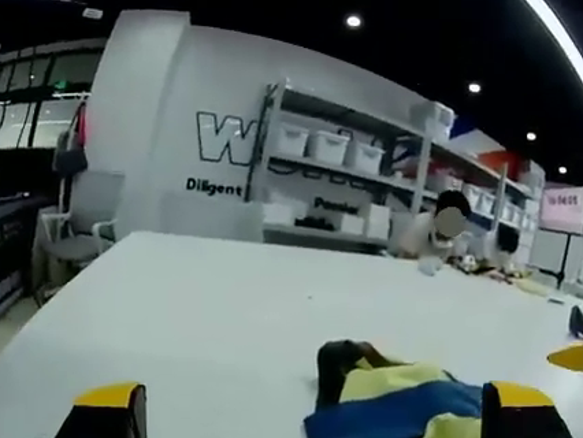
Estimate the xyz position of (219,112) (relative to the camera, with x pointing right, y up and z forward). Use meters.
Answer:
(-0.691, 1.025, 2.602)

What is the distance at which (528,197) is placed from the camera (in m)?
3.52

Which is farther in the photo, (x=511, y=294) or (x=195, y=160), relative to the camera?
(x=195, y=160)

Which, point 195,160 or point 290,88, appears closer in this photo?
point 290,88

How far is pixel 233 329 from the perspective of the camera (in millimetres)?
399

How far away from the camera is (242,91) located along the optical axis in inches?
103.91

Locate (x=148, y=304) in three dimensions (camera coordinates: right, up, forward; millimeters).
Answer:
(-239, -132, 424)

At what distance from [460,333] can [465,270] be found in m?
0.94

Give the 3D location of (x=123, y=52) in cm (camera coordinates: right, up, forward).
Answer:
(-152.2, 155.3, 198.6)

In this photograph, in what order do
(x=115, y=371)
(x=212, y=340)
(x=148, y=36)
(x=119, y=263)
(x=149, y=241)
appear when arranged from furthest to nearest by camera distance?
(x=148, y=36)
(x=149, y=241)
(x=119, y=263)
(x=212, y=340)
(x=115, y=371)

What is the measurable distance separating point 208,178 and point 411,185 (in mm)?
1911

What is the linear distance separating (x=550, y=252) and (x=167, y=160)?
5560 millimetres

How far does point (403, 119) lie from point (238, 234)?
286.4 centimetres

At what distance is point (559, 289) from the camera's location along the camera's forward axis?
145.9 cm

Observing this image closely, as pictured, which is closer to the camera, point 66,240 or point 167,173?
point 66,240

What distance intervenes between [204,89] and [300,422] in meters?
2.84

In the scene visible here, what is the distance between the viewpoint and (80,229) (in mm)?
1813

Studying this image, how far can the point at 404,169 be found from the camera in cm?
307.8

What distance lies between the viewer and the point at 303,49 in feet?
9.07

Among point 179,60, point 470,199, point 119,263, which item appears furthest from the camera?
point 470,199

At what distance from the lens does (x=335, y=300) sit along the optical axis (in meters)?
0.60

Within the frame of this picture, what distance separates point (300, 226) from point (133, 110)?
1.78 meters

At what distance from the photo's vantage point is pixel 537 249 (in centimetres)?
362.3
